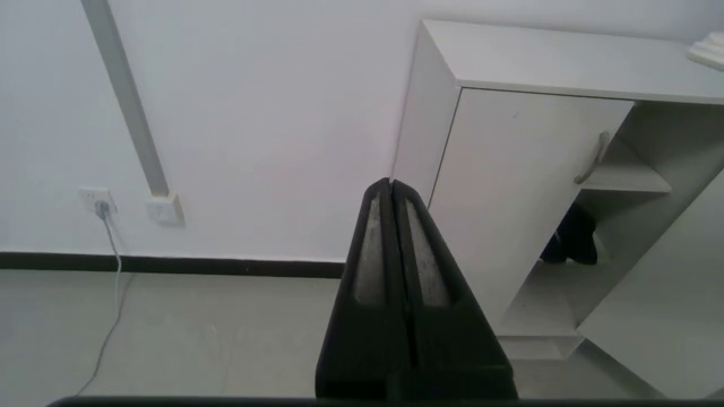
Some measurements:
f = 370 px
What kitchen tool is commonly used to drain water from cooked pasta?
A colander
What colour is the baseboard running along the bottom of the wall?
The baseboard is black or very dark.
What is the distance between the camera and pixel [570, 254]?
84.6 centimetres
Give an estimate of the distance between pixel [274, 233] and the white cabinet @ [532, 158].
70.9 centimetres
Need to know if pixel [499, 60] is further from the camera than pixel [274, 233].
no
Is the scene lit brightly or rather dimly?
The scene is rather dimly lit, with a dull grey look.
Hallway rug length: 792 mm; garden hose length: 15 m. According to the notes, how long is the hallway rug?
The hallway rug is 792 mm long.
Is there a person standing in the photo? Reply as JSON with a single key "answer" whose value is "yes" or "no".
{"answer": "no"}
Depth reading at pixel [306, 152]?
85.2 centimetres
